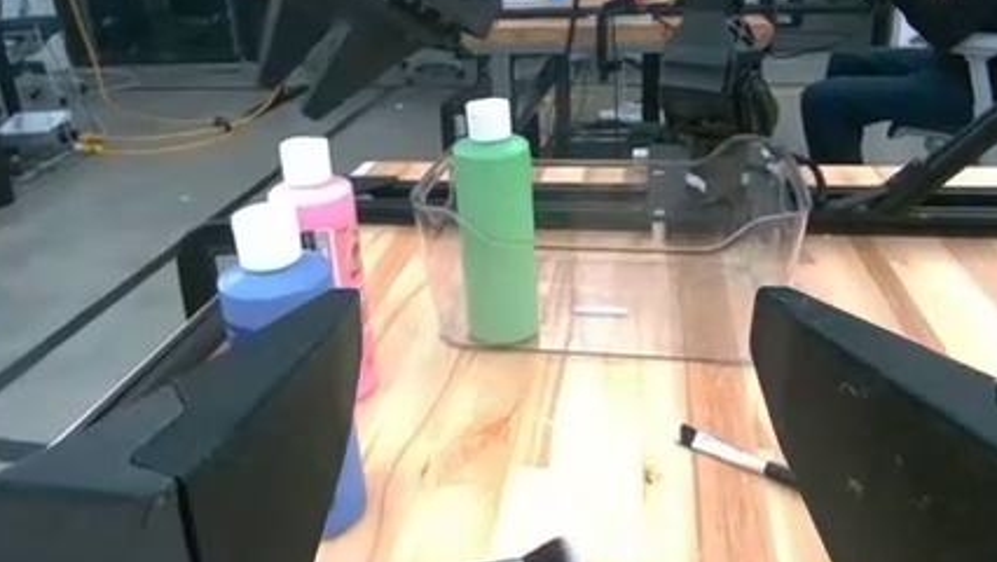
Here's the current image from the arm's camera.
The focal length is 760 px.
Input: Starting at the blue bottle seen at (279, 275) in the picture, which horizontal direction leads away from the green bottle seen at (492, 155), right or left?
Output: Left
Input: If the hand sits mid-frame, which side of it, left or right, has more room to spare because of the blue bottle seen at (279, 275)?
Output: Right
Input: In a list sorted by decreasing x-coordinate, would an object exactly at the image centre come after or before the pink bottle seen at (321, 195)?
Output: Before
Input: To widen the gap between the green bottle seen at (492, 155) and the pink bottle seen at (321, 195), which way in the picture should the green bottle seen at (492, 155) be slid, left or right?
Output: Right
Input: If pixels are streamed from the bottom row upward, does the blue bottle seen at (279, 275) arrive before the green bottle seen at (492, 155)?
Output: Yes
